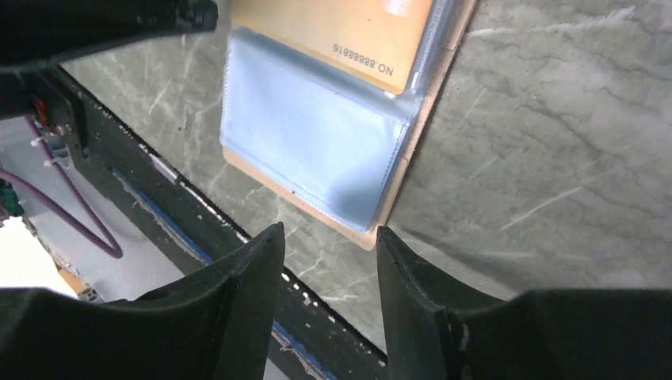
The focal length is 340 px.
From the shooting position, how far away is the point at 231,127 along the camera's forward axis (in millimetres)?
178

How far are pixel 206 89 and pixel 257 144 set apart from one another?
57 mm

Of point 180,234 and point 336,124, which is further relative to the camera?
point 180,234

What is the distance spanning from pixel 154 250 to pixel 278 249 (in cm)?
28.5

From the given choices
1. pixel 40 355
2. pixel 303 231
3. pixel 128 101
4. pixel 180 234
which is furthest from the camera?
pixel 180 234

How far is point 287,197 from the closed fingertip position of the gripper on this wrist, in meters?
0.050

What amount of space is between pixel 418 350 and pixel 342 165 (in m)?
0.095

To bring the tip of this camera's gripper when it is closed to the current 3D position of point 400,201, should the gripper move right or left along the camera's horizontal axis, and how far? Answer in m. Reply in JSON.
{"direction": "right", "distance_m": 0.032}

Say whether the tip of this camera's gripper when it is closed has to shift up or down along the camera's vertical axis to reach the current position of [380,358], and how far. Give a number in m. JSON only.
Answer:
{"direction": "down", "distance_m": 0.086}

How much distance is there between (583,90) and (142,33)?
15.4 centimetres

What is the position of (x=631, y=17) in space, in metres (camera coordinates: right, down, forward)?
(0.073, -0.043, 0.086)

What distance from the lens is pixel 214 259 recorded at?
287 mm

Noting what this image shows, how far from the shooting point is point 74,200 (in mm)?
465

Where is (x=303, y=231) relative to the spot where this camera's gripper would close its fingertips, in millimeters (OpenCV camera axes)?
(-17, 7, 52)

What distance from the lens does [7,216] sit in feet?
2.522

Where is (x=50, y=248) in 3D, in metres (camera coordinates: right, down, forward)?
(-0.661, 0.137, 0.770)

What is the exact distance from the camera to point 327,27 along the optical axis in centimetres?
12.0

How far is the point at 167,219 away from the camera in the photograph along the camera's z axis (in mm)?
307

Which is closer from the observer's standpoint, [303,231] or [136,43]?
[136,43]

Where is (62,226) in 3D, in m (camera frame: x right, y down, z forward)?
(-0.479, 0.064, 0.581)

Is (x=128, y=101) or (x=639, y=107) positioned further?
(x=128, y=101)

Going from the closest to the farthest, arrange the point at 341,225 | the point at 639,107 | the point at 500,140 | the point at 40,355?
the point at 40,355
the point at 639,107
the point at 500,140
the point at 341,225

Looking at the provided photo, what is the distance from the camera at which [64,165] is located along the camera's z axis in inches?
16.38

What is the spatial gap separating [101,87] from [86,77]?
0.024 meters

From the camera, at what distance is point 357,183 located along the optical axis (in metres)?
0.150

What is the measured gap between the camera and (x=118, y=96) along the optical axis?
26.8 centimetres

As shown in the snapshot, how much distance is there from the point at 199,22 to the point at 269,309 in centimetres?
11.9
